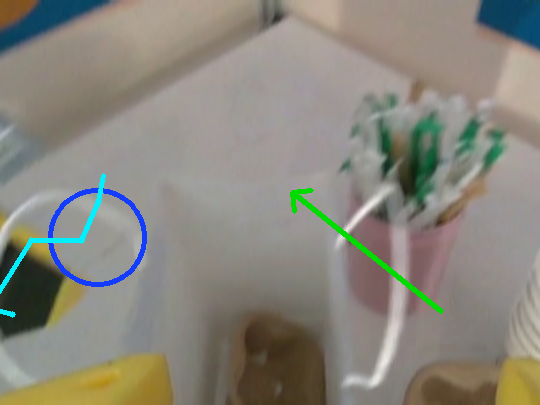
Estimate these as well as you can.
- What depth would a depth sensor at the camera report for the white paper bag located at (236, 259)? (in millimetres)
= 410
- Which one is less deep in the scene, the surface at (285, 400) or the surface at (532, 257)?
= surface at (285, 400)
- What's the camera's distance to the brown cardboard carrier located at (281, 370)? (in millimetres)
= 508
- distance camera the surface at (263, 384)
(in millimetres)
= 496
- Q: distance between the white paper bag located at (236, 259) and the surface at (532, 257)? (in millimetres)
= 384
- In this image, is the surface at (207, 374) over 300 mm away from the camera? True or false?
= true
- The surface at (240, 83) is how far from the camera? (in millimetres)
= 841
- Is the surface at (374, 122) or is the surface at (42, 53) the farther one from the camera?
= surface at (42, 53)
